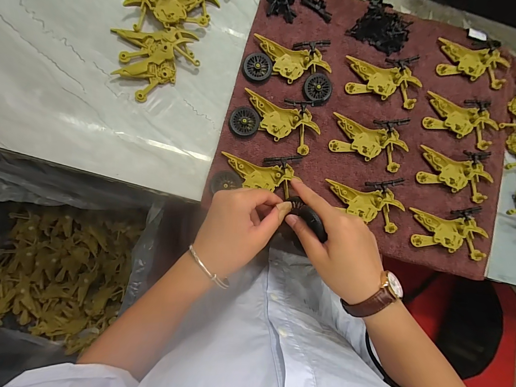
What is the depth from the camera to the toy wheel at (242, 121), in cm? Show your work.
Edges: (228, 121), (260, 121)
Actual span across the line of sight ~ 4.1 cm
Span in the image = 260 - 228 = 32 px
Focal length ~ 250 px
Distance = focal length * actual span / span in the image = 250 * 4.1 / 32 = 32.0 cm
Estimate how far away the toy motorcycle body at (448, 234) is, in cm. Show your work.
Edges: (411, 243), (485, 254)
Actual span across the line of sight ~ 9.9 cm
Span in the image = sqrt((485 - 411)**2 + (254 - 243)**2) = 75 px
Distance = focal length * actual span / span in the image = 250 * 9.9 / 75 = 33.0 cm
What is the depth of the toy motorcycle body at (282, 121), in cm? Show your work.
Edges: (245, 91), (320, 132)
Actual span across the line of sight ~ 11.0 cm
Span in the image = sqrt((320 - 245)**2 + (132 - 91)**2) = 85 px
Distance = focal length * actual span / span in the image = 250 * 11.0 / 85 = 32.4 cm
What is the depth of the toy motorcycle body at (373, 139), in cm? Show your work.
Edges: (337, 124), (408, 149)
Actual span across the line of sight ~ 10.0 cm
Span in the image = sqrt((408 - 337)**2 + (149 - 124)**2) = 75 px
Distance = focal length * actual span / span in the image = 250 * 10.0 / 75 = 33.3 cm
